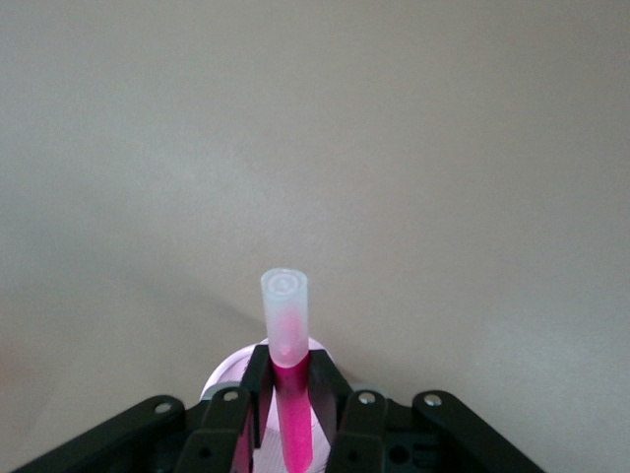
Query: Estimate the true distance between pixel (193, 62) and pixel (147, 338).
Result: approx. 254 mm
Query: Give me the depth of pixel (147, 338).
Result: approx. 322 mm
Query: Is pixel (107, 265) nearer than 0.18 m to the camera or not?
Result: no
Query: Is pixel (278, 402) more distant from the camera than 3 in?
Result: yes
